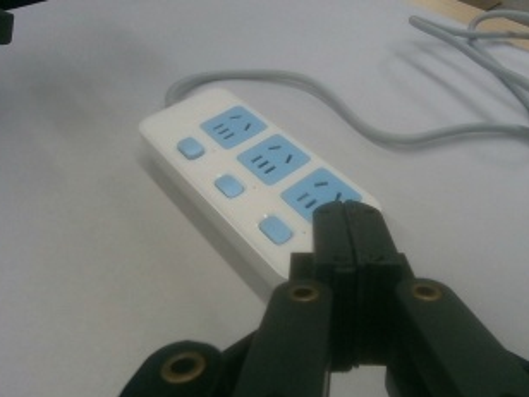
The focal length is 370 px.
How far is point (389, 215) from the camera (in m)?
0.24
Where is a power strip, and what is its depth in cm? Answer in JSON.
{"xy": [256, 181], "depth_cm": 21.8}
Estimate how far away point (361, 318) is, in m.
0.08
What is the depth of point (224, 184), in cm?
21.6
